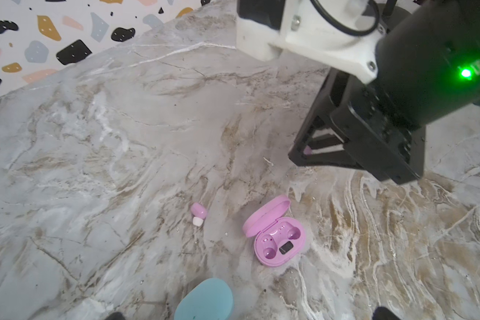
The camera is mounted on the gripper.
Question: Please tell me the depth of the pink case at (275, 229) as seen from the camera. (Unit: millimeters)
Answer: ~266 mm

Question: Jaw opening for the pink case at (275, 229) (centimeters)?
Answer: ~5.4 cm

